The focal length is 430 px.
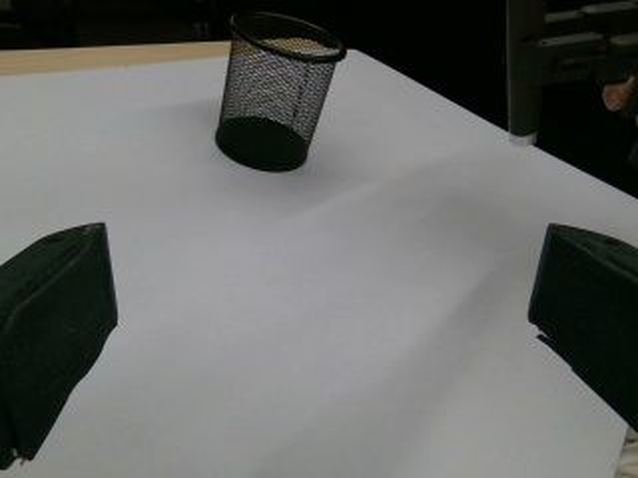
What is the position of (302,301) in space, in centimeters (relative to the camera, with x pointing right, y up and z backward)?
(-1.1, -3.8, -26.1)

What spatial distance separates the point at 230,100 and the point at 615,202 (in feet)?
1.499

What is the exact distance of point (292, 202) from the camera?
336mm

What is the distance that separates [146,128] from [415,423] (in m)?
0.300

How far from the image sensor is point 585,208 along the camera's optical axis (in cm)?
48.2

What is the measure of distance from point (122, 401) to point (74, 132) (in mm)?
228

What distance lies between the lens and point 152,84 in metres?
0.415

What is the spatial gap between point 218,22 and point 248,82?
1116 millimetres

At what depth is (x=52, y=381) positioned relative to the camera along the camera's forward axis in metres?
0.068

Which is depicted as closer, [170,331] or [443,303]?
[170,331]

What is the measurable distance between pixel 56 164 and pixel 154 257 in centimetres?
11.0

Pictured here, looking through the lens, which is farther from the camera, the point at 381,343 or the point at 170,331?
the point at 381,343

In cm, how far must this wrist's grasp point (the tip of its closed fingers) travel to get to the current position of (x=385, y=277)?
19.2

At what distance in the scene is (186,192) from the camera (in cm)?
30.7

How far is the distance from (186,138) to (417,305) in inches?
9.08

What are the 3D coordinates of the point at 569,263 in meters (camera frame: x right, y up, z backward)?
(0.049, -0.005, -0.087)

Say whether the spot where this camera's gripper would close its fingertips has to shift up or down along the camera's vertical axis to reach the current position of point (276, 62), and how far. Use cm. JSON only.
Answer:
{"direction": "up", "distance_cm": 12.9}

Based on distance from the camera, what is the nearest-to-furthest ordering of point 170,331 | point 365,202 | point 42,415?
point 42,415 → point 170,331 → point 365,202

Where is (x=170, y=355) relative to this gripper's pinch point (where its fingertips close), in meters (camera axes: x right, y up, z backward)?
(-0.076, -0.050, -0.095)

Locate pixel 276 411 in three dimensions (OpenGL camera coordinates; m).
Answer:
(-0.021, -0.082, -0.205)

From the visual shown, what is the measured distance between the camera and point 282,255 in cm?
28.6

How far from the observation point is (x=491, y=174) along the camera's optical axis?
1.569 feet

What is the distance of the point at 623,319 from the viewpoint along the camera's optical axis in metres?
0.076

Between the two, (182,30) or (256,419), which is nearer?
(256,419)

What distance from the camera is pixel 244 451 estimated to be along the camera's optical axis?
18.7 cm

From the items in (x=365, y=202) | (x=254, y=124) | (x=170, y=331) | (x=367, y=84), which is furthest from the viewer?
(x=367, y=84)

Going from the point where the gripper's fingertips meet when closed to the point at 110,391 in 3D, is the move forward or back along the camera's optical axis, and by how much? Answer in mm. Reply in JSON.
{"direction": "forward", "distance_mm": 73}
